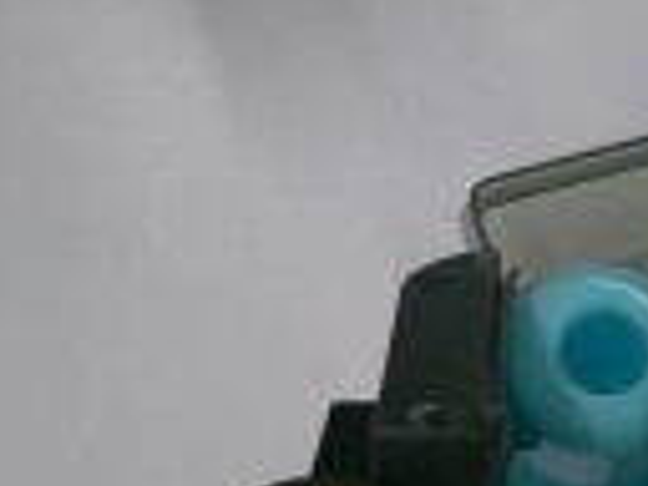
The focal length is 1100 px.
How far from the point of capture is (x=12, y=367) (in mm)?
260

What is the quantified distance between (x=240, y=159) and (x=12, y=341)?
0.223 feet

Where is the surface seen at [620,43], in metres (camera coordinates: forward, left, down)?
(0.278, -0.077, -0.052)

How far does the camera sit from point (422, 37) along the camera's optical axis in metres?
0.29

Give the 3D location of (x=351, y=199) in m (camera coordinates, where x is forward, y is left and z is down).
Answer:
(0.267, -0.007, -0.010)

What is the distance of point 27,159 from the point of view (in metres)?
0.29

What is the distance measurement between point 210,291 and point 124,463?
0.04 m

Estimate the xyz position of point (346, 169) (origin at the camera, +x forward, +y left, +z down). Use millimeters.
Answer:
(272, -6, -18)

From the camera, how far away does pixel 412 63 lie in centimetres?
28.7

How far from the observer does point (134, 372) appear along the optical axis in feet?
0.83

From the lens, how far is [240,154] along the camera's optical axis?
0.28 m

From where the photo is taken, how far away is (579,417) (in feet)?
0.26

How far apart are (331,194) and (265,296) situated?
3.1cm

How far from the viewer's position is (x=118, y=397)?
0.25m

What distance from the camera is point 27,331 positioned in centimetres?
26.4
